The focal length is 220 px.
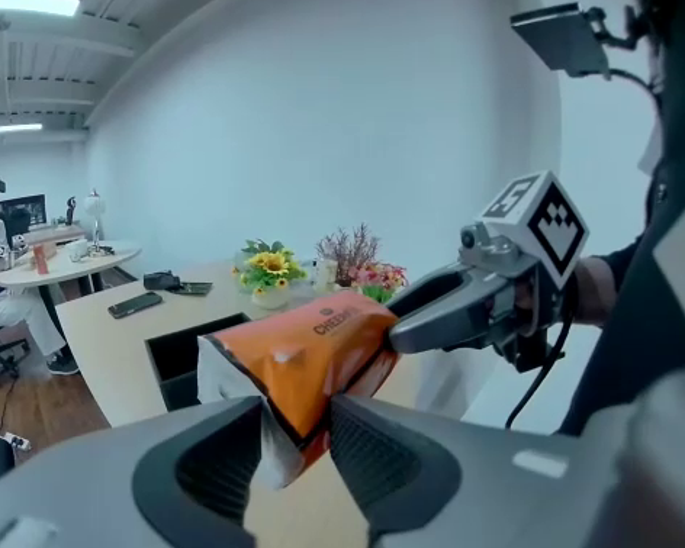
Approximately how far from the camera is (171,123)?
51.36 inches

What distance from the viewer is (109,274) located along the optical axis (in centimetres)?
207.7

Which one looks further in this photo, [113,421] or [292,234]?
[292,234]

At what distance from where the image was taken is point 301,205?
1134 millimetres

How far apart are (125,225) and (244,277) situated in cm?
281.9

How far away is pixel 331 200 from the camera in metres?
1.08

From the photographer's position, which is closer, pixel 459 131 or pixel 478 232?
pixel 478 232

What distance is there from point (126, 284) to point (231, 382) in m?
0.89

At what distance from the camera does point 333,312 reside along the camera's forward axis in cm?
12.9

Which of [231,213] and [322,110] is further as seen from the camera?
[231,213]

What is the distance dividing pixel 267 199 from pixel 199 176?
678 mm

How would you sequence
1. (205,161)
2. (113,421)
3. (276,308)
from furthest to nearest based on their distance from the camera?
(205,161) → (276,308) → (113,421)

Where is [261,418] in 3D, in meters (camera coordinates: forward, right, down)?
(0.085, -0.036, 0.069)

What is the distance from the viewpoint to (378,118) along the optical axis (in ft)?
3.00

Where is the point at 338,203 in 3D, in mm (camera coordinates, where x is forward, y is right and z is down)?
(1069, -12, -347)

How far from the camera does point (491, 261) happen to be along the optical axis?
179 mm

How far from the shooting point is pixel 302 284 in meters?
0.90

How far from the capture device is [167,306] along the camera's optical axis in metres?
0.53

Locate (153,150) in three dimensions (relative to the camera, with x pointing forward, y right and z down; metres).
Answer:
(1.449, -1.702, -1.246)

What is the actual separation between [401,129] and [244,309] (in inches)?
38.71

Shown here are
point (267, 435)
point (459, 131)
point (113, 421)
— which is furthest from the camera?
point (459, 131)

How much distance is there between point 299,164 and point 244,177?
39.2 cm

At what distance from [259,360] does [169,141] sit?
222.6 centimetres
